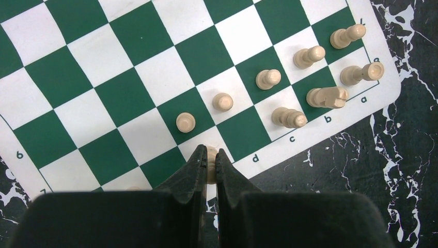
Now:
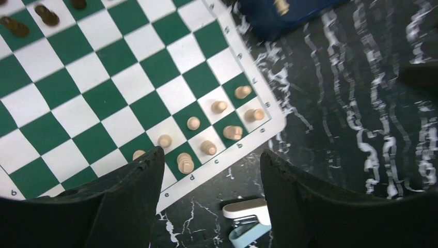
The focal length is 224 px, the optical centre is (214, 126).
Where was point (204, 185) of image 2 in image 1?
[271, 171]
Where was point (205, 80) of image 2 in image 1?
[289, 16]
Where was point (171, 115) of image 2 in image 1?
[234, 65]
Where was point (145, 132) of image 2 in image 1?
[195, 86]
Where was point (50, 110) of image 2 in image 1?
[66, 44]
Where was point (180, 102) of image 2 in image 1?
[249, 47]
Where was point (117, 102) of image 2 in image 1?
[159, 40]
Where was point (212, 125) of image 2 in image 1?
[291, 86]
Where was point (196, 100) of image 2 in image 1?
[272, 45]
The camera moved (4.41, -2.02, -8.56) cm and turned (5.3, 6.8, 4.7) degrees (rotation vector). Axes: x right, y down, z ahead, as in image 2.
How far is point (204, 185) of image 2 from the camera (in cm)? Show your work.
Match in image 1: (271, 171)
Lens distortion: small
With the camera's turn undone = (271, 171) rotated by (-5.3, -6.8, -4.7) degrees = (249, 188)
Disparity in x = 249 - 204 = 45 px
Pixels from centre = 249 - 214 = 35 px
Depth = (focal length × move right - pixels from centre × move ahead) / disparity = (224 × 4.41 - 35 × (-8.56)) / 45 = (987.84 - (-299.6)) / 45 = 1287.44 / 45 = 28.6 cm
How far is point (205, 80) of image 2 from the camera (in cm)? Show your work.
Match in image 1: (289, 16)
Lens distortion: small
With the camera's turn undone = (289, 16) rotated by (-5.3, -6.8, -4.7) degrees = (250, 39)
Disparity in x = 250 - 205 = 45 px
Pixels from centre = 250 - 214 = 36 px
Depth = (focal length × move right - pixels from centre × move ahead) / disparity = (224 × 4.41 - 36 × (-8.56)) / 45 = (987.84 - (-308.16)) / 45 = 1296 / 45 = 28.8 cm
